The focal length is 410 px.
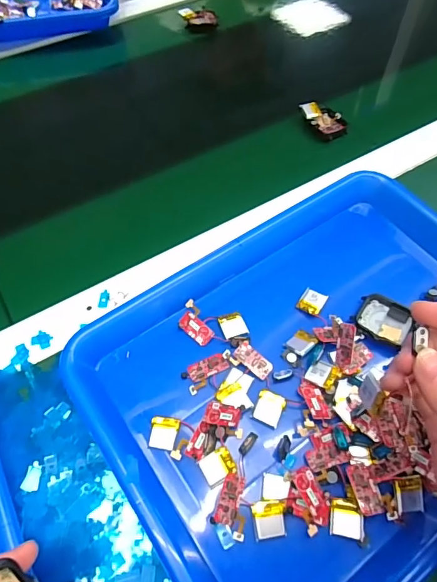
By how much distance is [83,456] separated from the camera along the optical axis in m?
0.284

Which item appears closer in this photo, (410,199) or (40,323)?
(40,323)

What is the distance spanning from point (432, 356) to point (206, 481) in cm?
16.0

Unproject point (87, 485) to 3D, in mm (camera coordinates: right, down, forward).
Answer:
(-87, 130, 274)

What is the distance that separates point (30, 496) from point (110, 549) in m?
0.062

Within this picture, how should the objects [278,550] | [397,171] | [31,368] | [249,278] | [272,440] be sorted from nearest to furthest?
[278,550] < [272,440] < [31,368] < [249,278] < [397,171]

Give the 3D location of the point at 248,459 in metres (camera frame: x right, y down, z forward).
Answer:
(0.021, 0.114, 0.280)

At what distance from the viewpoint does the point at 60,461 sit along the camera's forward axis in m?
0.282

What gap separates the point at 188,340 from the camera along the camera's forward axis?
1.072 ft

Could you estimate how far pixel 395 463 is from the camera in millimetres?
273

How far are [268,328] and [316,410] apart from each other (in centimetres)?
7.8

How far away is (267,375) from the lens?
30.9 centimetres

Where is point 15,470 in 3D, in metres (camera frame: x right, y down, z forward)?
(-0.135, 0.120, 0.276)

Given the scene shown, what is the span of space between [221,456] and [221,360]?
6.9 cm

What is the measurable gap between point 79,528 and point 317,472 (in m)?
0.156

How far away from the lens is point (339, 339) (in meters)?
0.308

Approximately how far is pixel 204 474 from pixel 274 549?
0.061 meters

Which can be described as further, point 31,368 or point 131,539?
point 31,368

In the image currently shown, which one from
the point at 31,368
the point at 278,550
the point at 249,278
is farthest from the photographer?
the point at 249,278

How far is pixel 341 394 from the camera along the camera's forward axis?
0.299 metres

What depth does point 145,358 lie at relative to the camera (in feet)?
1.050

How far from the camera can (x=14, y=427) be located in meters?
0.295

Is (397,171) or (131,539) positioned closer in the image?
(131,539)
